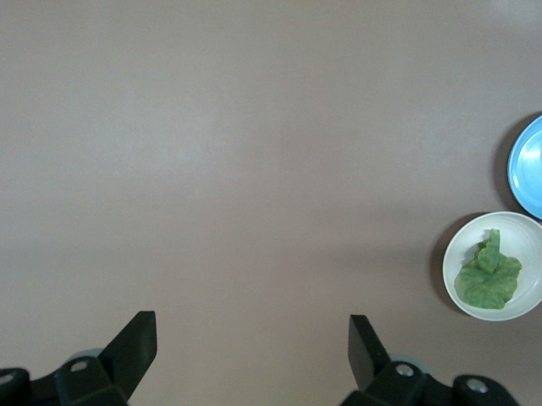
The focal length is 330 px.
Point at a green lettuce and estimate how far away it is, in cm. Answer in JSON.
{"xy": [486, 282], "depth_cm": 58.8}
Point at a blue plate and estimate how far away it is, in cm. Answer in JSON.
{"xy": [526, 156], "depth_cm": 56.5}
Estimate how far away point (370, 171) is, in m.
0.584
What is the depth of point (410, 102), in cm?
57.0
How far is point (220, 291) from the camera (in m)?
0.615
